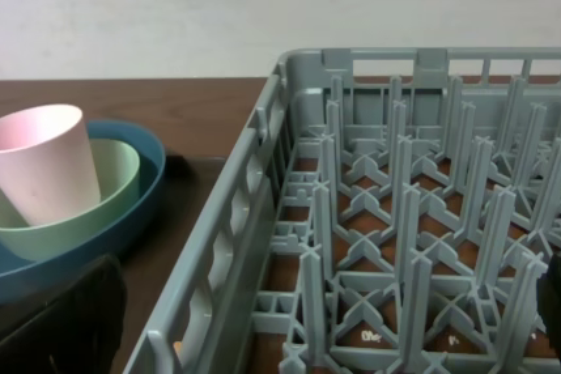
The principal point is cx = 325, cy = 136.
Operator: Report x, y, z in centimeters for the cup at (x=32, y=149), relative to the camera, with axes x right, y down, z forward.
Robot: (-20.3, 0.9, 29.2)
